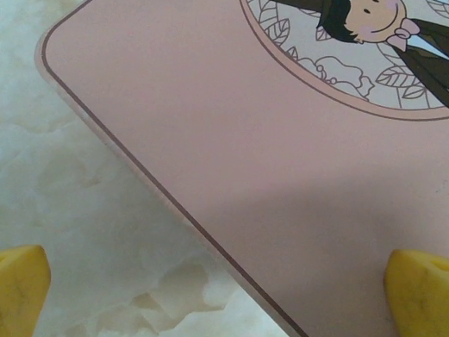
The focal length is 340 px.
- Approach-axis distance from fingertips to the round bride-and-groom drawing near (428, 70), please. Measure in metres. Answer in JSON.
- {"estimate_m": 0.047}
- How far across, left or right, is the round bride-and-groom drawing near (428, 70) from the jaws? Measure in metres. Answer in JSON. Count right as positive.
- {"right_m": 0.074}
